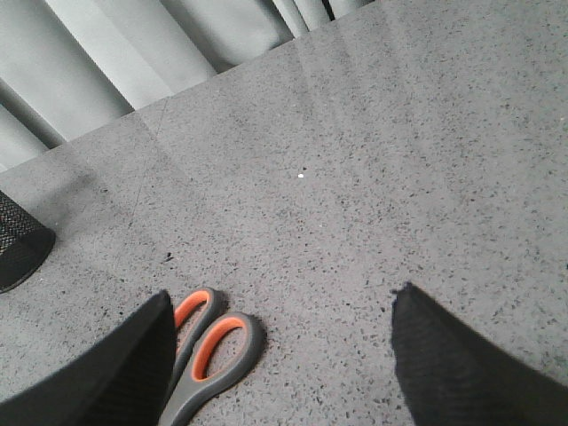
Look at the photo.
In gripper-forward terms, how far away is the scissors @ 192,388 from the tips (mm)?

99

Is the scissors @ 192,388 further left than the gripper is?

yes

Looking through the gripper camera, what's the vertical distance between the gripper's aim line and the scissors @ 192,388 (mm)? Positive means down.

+115

